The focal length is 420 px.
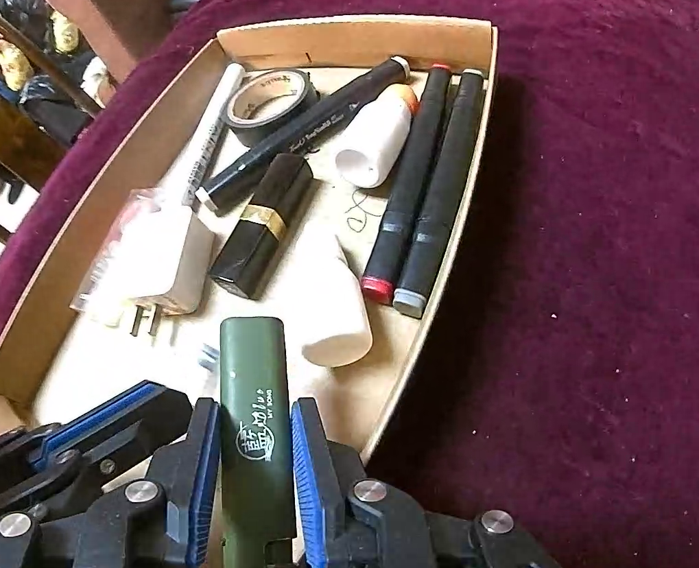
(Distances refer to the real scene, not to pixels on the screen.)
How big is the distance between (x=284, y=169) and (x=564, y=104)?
159 millimetres

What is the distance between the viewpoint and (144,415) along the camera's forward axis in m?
0.120

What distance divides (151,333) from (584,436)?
0.634ft

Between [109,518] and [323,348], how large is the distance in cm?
9.7

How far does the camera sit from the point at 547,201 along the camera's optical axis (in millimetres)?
174

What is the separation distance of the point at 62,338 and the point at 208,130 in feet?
0.513

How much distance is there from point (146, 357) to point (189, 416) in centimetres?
7.1

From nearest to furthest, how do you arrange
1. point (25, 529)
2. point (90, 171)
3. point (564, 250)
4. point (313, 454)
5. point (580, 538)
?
point (25, 529) < point (313, 454) < point (580, 538) < point (564, 250) < point (90, 171)

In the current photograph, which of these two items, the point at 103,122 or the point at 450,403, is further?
the point at 103,122

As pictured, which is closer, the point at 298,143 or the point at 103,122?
the point at 298,143

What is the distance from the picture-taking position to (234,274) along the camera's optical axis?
175mm

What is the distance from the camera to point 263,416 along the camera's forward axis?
0.361ft

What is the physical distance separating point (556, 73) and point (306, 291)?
19.9cm

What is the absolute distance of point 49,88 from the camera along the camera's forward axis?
1232 mm

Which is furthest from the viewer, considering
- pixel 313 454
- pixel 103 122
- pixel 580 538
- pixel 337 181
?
pixel 103 122

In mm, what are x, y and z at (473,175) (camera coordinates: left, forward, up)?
(-47, 148, 39)

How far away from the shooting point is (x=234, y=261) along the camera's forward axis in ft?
0.582

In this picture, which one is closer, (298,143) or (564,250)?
(564,250)

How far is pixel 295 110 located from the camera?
21.7cm

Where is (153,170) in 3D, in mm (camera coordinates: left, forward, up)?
(123, 244, 75)

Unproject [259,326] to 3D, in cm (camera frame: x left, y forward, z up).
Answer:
(2.7, 12.3, -1.3)

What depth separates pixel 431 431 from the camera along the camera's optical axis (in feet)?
0.473

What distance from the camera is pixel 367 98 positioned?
0.219 metres
